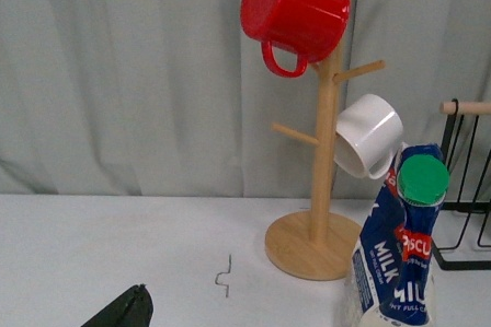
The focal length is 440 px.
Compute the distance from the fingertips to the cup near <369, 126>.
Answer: roughly 14.8 inches
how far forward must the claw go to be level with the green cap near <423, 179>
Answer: roughly 6.3 inches
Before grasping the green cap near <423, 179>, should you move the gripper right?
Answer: yes
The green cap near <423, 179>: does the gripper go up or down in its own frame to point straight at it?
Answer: down
